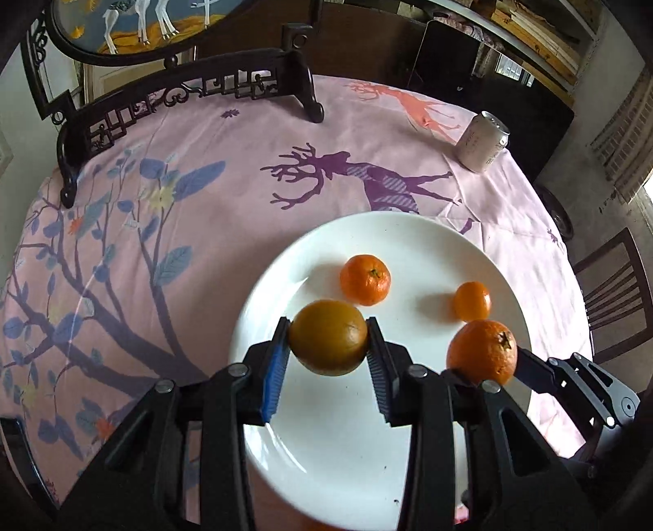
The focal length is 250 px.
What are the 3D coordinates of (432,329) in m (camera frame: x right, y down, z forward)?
(0.089, 0.059, 0.192)

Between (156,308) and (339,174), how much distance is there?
0.728 ft

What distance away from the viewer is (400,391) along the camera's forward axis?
0.07 metres

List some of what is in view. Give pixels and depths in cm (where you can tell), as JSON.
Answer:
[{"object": "wooden chair", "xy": [616, 294]}, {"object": "white plate", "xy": [327, 449], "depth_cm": 13.6}, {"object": "dark carved wooden stand", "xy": [204, 73], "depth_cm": 23.2}, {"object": "stem", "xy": [505, 340], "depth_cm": 10.3}, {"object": "beige drink can", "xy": [482, 141], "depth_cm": 28.3}]

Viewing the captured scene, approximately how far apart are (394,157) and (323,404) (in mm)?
290

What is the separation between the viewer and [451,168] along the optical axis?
0.31 m

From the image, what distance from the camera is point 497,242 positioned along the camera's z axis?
25.6 cm

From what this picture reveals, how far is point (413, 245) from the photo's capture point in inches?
8.33

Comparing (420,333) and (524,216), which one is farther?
(524,216)

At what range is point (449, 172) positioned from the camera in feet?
1.00

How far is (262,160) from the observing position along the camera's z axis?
0.26 meters

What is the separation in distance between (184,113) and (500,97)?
2078mm

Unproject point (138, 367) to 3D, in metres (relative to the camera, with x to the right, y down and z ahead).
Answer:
(-0.147, 0.085, 0.142)

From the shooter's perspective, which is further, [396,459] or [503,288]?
[503,288]

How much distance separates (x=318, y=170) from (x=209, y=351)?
0.20 m

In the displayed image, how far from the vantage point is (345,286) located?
0.18 metres

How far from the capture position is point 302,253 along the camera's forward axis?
17.7cm

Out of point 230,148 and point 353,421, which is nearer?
point 353,421
